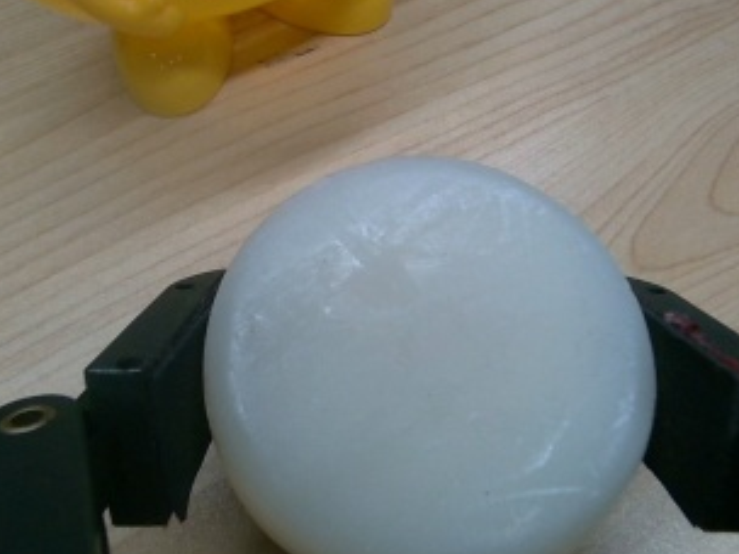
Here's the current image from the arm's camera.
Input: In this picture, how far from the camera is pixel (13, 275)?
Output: around 12.7 cm
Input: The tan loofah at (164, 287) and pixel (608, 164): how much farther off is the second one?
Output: no tan loofah in this image
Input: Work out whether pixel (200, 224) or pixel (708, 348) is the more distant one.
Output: pixel (200, 224)
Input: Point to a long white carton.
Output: no long white carton in this image
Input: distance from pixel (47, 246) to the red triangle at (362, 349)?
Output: no red triangle in view
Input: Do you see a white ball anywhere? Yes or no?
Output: yes
